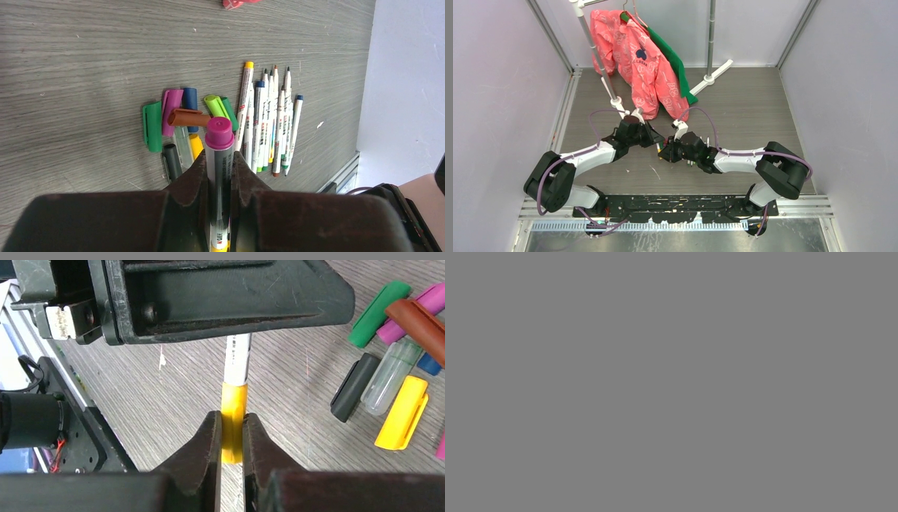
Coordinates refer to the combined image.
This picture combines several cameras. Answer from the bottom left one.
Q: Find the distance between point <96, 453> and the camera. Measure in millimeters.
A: Its depth is about 334 mm.
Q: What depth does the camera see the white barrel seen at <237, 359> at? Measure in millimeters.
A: Estimated at 121 mm.
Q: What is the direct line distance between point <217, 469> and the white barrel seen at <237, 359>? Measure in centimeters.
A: approx 5.2 cm
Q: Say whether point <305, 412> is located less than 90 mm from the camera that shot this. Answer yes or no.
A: No.
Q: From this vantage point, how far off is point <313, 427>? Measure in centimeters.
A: The depth is 20.1 cm.
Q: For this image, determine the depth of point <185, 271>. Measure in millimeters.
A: It's 104 mm away.
